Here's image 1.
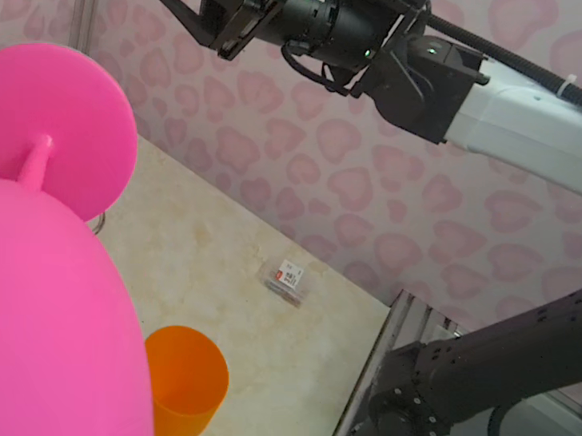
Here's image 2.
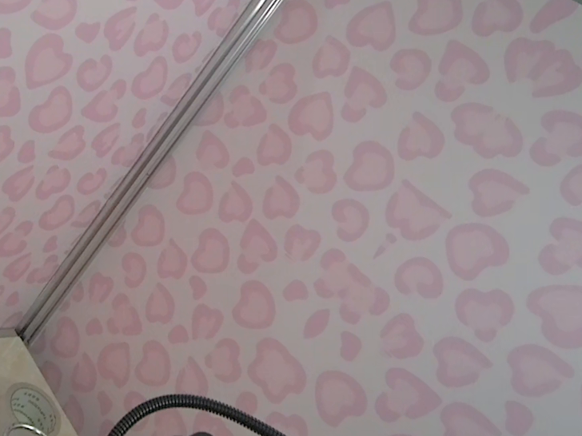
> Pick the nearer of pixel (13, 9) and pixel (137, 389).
It looks like pixel (13, 9) is nearer.
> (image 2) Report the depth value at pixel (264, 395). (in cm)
About 85.6 centimetres from the camera.
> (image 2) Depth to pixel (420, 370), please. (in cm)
The camera is 80.5 centimetres from pixel (420, 370).
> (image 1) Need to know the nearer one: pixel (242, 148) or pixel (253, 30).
Should be pixel (253, 30).
